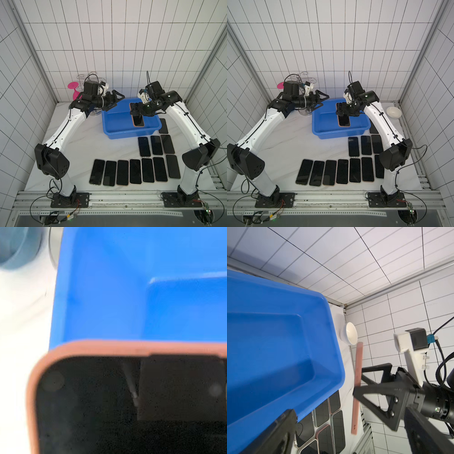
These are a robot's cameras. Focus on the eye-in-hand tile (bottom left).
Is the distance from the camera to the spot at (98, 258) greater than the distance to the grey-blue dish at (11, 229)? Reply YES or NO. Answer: NO
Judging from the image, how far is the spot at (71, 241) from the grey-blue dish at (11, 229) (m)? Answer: roughly 0.310m
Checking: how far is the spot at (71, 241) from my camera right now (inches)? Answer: Looks like 13.8in.
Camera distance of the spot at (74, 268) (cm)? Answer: The spot at (74, 268) sits about 34.8cm away.
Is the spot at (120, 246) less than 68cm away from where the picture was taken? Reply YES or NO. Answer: YES
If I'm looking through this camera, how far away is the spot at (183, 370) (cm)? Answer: 6.5cm from the camera.
